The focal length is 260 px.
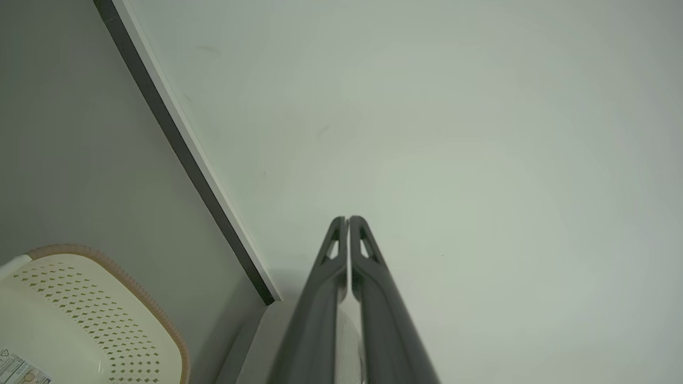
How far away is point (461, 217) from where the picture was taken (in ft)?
2.179

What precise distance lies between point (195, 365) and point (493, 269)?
31.85 inches

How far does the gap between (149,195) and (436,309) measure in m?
0.867

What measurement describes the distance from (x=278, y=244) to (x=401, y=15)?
630 mm

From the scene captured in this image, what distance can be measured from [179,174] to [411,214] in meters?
0.591

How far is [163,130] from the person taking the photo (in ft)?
1.990

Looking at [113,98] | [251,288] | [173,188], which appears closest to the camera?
[113,98]

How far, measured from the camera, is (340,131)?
57.8 centimetres

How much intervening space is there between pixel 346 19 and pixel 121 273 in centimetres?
53.6

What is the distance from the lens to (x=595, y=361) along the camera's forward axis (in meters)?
0.903

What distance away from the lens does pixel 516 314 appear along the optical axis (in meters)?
0.826

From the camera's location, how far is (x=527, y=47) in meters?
0.458

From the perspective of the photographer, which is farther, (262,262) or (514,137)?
(262,262)

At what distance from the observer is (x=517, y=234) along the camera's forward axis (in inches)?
26.38

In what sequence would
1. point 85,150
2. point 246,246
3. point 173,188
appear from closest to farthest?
1. point 85,150
2. point 173,188
3. point 246,246

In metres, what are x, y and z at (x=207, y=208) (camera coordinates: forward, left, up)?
(0.718, 0.369, -0.011)

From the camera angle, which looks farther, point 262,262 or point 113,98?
point 262,262

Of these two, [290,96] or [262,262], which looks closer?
[290,96]

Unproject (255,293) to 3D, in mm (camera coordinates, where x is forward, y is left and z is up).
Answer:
(883, 288, -301)

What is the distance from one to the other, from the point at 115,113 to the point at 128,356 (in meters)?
0.450

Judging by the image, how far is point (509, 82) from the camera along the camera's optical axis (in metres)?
0.492

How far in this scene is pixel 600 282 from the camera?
2.341 feet

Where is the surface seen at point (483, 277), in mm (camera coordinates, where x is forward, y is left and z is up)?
(761, -421, -214)
